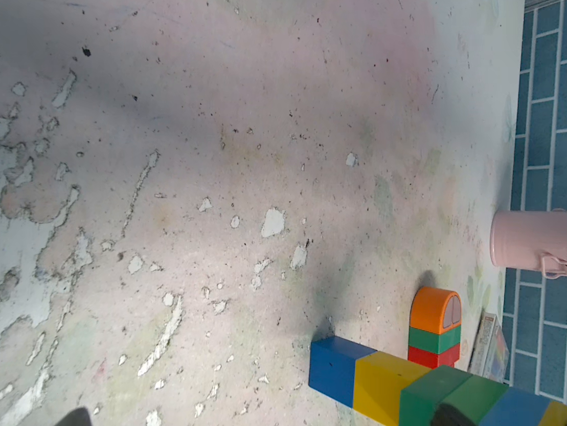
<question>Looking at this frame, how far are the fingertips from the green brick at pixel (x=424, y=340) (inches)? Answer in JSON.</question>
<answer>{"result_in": 12.8}</answer>
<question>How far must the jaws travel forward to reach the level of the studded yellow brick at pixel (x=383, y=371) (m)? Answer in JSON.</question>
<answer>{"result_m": 0.095}</answer>
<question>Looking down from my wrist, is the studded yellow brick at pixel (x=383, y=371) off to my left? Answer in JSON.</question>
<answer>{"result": false}</answer>
